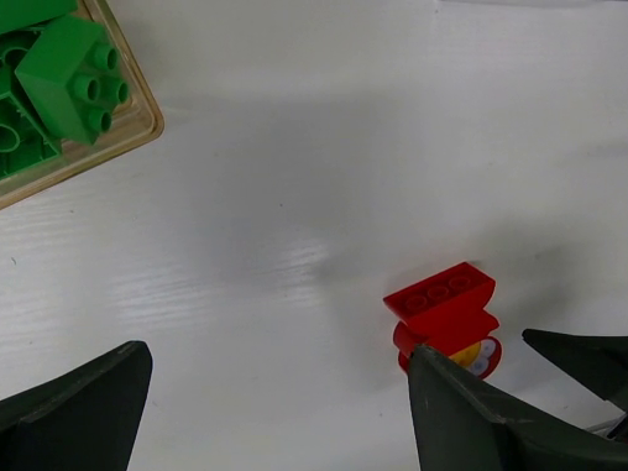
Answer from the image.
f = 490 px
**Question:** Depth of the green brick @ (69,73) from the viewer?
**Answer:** 0.166 m

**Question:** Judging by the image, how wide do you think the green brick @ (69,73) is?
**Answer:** 0.036 m

